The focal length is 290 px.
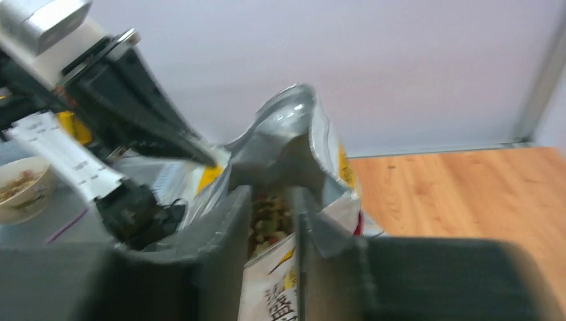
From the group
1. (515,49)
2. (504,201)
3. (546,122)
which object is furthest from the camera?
(546,122)

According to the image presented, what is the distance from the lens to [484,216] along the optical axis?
1.577 ft

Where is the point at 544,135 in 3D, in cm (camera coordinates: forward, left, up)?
(59.9, -55.9, 4.9)

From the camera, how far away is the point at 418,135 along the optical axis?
2.248 feet

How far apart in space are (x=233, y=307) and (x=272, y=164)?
0.18m

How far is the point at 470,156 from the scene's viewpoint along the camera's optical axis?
0.59 meters

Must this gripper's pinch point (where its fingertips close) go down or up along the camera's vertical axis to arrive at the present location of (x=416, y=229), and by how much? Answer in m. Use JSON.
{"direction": "down", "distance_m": 0.102}

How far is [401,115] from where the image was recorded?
656mm

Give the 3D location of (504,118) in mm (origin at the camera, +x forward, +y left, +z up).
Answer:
(631, -501, 91)

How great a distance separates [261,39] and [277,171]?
0.40 meters

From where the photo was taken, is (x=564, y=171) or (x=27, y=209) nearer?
(x=564, y=171)

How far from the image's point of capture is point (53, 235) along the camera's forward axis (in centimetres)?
62.0

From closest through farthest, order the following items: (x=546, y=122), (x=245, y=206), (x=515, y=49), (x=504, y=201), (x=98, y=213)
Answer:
(x=245, y=206)
(x=98, y=213)
(x=504, y=201)
(x=515, y=49)
(x=546, y=122)

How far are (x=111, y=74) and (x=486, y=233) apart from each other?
0.55 meters

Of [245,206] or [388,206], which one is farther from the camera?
[388,206]

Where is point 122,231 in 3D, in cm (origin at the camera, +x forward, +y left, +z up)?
(44.1, 24.4, -11.3)

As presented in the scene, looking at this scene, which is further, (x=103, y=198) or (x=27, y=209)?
(x=27, y=209)

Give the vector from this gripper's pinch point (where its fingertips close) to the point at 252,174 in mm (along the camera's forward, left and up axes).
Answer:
(121, 20, 3)

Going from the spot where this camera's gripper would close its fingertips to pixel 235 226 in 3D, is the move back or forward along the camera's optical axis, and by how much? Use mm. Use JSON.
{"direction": "back", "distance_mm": 45}

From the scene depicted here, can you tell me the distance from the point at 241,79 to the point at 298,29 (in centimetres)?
16.4

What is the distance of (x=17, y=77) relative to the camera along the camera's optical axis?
0.832ft

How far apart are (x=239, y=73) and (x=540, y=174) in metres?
0.62

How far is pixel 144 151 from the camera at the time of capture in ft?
0.89

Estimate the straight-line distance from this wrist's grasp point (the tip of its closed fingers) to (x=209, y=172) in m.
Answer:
0.14

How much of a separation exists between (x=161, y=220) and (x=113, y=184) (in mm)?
110

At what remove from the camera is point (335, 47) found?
0.58m

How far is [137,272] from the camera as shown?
43 mm
